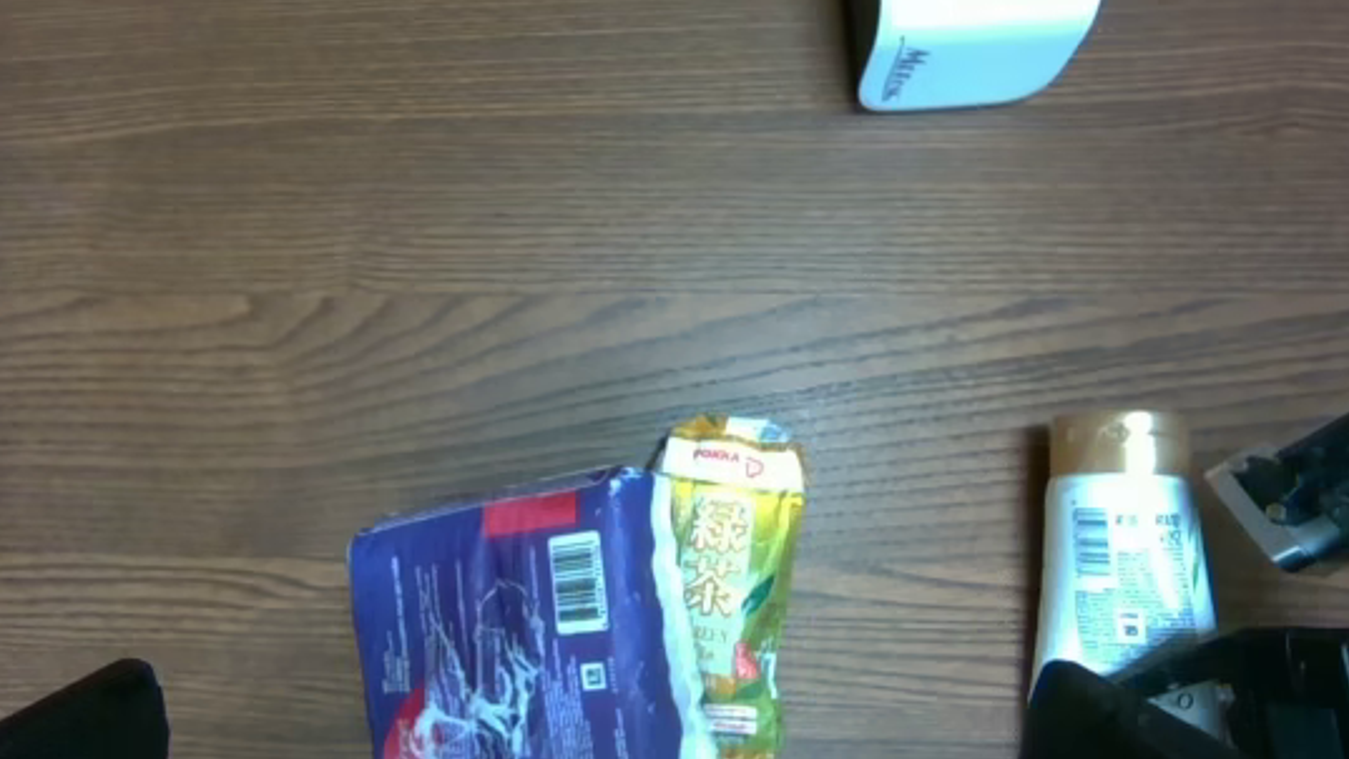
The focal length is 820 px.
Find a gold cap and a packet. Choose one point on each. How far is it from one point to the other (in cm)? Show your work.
Gold cap: at (1104, 441), depth ≈ 32.6 cm
Packet: at (729, 458), depth ≈ 32.8 cm
Offset in the image plane ≈ 15.1 cm
Depth offset = 32.8 − 32.6 = 0.2 cm
Distance = √(offset in the image plane² + depth offset²) = √(15.1² + 0.2²) = 15.1 cm
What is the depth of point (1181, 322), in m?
0.363
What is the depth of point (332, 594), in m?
0.365
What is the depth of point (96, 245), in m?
0.397
